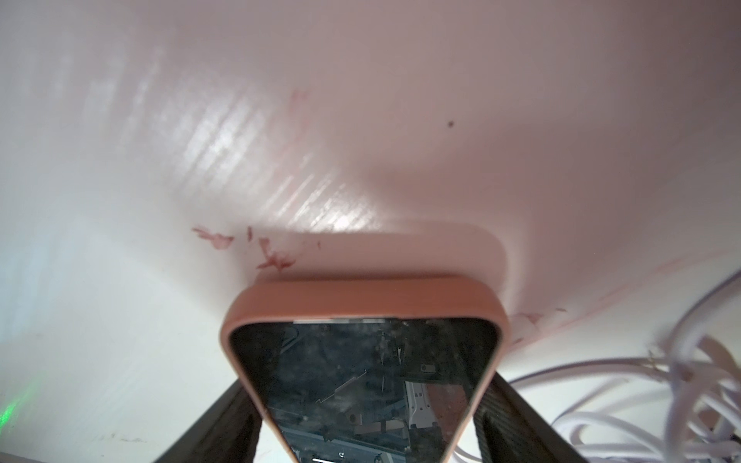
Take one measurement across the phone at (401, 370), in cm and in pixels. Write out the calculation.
Physical span: about 7.3 cm
Opposite edges: (238, 375), (495, 368)
Apparent span = sqrt((495 - 238)^2 + (375 - 368)^2) = 257 px
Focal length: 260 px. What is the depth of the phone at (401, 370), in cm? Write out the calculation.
Depth = focal length * physical span / apparent span = 260 * 7.3 / 257 = 7.4 cm
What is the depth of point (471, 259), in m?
0.067
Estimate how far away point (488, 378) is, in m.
0.074
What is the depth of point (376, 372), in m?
0.075
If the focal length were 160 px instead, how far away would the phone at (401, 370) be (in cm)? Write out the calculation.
Depth = focal length * physical span / apparent span = 160 * 7.3 / 257 = 4.5 cm
